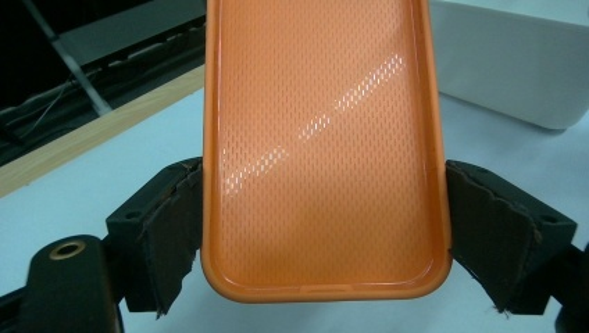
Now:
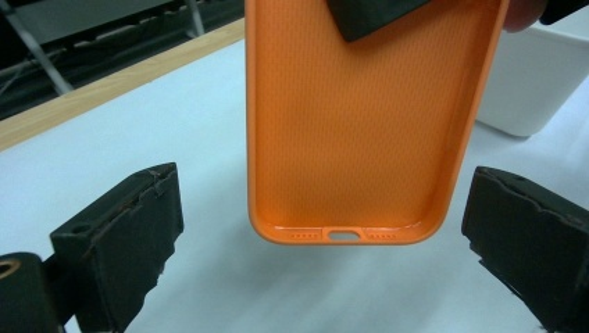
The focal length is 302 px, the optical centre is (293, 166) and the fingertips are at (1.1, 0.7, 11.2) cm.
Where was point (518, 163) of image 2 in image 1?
[552, 159]
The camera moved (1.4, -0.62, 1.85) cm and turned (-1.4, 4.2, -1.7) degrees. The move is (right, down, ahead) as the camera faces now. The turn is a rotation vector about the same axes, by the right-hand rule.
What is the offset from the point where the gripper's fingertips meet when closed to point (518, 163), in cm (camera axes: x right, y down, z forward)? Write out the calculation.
In image 1: (552, 159)
Lens distortion: small
Without the rotation = (552, 159) rotated by (1.4, -4.2, 1.7) degrees = (516, 159)
Disparity in y = 159 - 163 = -4 px, too small to triangulate
Estimated depth ≈ 25.2 cm
Right of the camera ≈ 19.0 cm
Down from the camera ≈ -0.3 cm
From the fingertips = (right, down, depth) - fingertips = (19.0, -0.3, 25.2) - (1.1, 0.7, 11.2) = (17.9, -1.0, 14.0) cm
Would closing now pinch that exact spot? no
